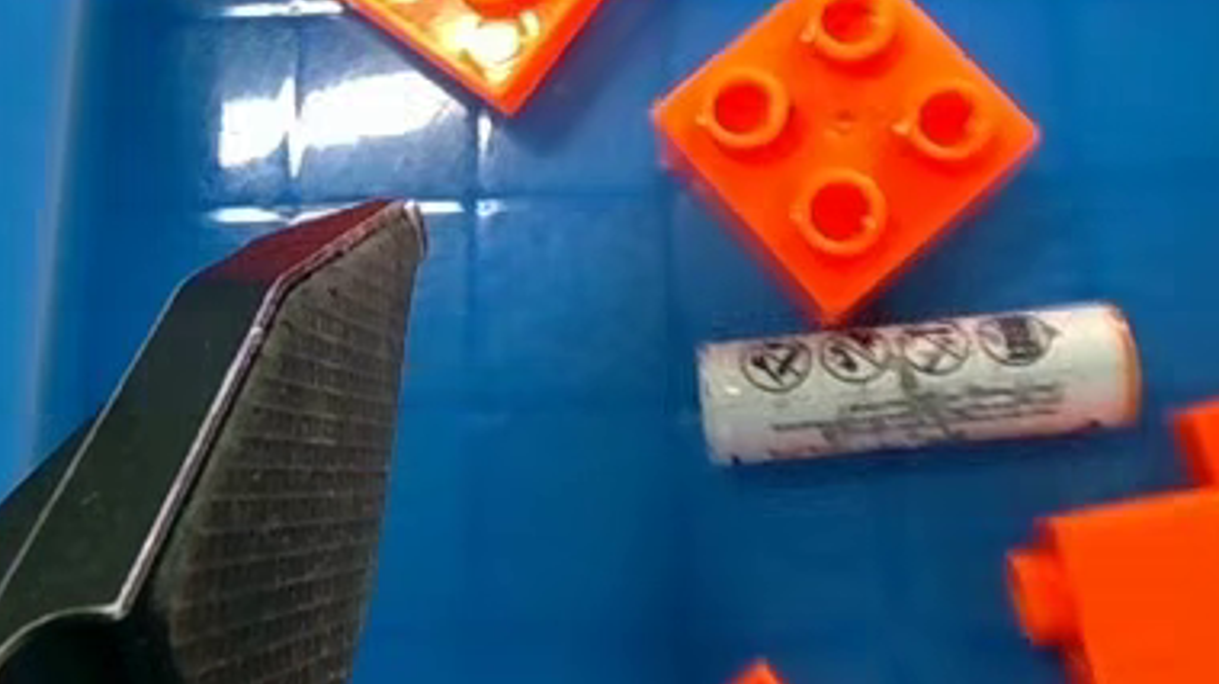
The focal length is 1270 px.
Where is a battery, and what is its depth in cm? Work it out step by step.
Pixel: (1005, 374)
Edges: (704, 408), (1138, 362)
Size in pixels = √((1138 − 704)² + (408 − 362)²) = 436 px
Real size ≈ 4.7 cm
Depth = focal length × real size ÷ size in pixels = 1270 × 4.7 ÷ 436 = 13.7 cm
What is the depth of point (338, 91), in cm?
16.2
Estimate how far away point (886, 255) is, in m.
0.137
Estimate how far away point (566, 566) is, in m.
0.144
